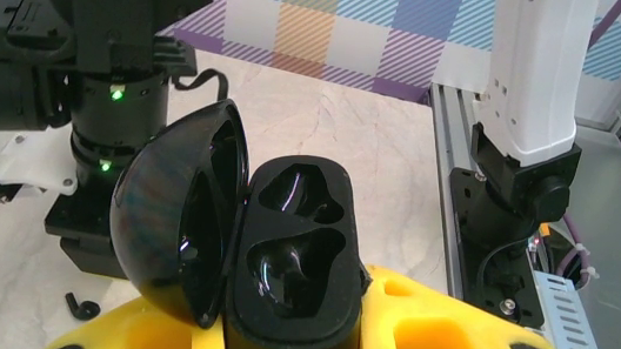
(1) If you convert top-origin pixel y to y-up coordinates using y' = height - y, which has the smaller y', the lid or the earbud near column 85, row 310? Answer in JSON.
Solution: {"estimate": "the earbud"}
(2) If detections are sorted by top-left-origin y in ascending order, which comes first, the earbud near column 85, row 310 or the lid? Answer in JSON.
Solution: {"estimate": "the lid"}
